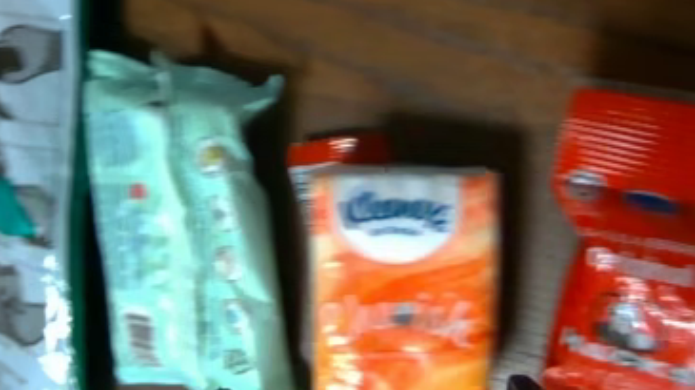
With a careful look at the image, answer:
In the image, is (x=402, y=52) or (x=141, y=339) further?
(x=141, y=339)

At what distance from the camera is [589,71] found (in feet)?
0.575

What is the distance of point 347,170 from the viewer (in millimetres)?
174

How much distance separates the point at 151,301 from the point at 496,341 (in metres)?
0.123

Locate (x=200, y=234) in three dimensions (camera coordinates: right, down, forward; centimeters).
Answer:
(-4.9, 1.4, 21.0)

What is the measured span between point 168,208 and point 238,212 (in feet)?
0.104

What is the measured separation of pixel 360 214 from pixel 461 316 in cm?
4.0

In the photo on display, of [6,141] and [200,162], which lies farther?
[6,141]

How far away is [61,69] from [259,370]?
130mm

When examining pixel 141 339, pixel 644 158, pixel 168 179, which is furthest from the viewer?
pixel 141 339

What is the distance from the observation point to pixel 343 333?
17.8cm

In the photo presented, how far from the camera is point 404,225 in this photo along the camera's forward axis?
0.168 meters

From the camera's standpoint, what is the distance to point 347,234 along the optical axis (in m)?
0.173

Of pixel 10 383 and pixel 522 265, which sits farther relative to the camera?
pixel 10 383

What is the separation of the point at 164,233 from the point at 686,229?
0.163 metres

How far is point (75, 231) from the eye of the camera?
0.237 meters

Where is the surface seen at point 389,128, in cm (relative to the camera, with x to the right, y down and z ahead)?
(1.4, -2.2, 20.1)

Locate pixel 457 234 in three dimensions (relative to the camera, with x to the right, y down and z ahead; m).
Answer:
(0.030, 0.011, 0.166)

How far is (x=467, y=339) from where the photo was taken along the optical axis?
17.2 centimetres

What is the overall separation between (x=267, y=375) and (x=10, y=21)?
157 mm

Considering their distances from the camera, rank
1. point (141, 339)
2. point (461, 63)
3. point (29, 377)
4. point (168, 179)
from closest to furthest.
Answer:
1. point (461, 63)
2. point (168, 179)
3. point (141, 339)
4. point (29, 377)

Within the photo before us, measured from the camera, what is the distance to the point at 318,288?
17.8 centimetres

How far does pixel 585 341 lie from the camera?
6.41 inches
